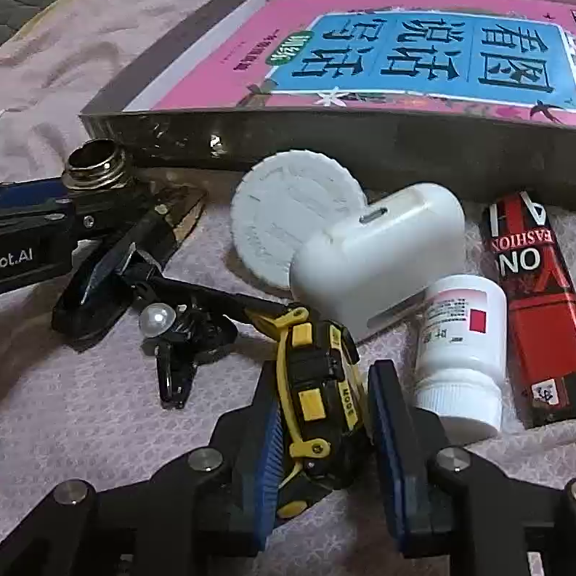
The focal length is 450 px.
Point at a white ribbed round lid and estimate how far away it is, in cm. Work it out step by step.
Location: (295, 220)
Opposite edges: (240, 261), (334, 161)
Span in the image = sqrt((334 - 240)^2 + (261 - 161)^2) = 137 px
Actual span ≈ 4.8 cm
Distance = focal length * actual span / span in the image = 450 * 4.8 / 137 = 15.8 cm
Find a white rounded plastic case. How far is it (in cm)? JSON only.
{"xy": [379, 260], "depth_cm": 12.4}
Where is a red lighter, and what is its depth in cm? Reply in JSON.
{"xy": [542, 311], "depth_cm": 12.5}
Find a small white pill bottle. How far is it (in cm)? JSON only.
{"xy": [459, 354], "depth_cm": 11.5}
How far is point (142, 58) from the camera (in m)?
0.231
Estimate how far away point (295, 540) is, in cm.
9.7
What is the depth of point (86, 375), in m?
0.138
